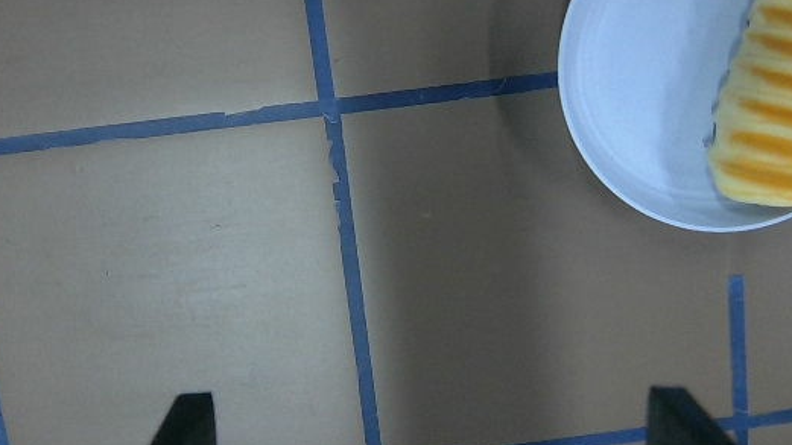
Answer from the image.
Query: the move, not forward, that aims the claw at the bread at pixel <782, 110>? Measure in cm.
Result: About 20.9 centimeters to the right and 5.4 centimeters up.
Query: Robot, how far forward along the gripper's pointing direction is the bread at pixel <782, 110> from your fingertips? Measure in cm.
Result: Approximately 23.3 centimeters.
